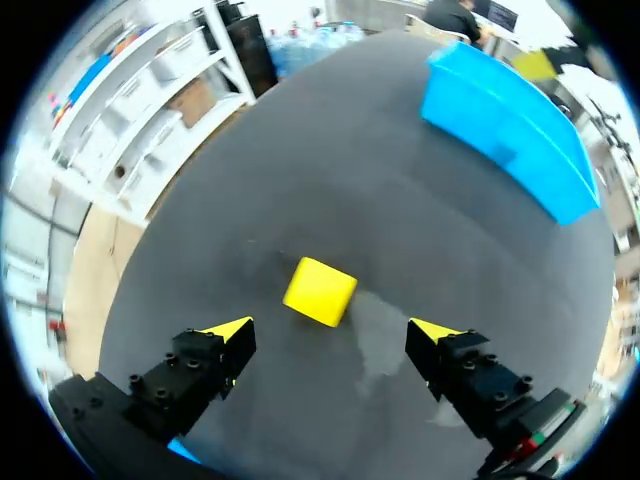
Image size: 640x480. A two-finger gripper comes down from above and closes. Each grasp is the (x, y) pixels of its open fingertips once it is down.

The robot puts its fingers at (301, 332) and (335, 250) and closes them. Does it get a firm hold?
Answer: Yes

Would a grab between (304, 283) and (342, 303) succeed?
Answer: No

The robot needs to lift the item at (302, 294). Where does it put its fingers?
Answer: [[285, 276], [362, 310]]

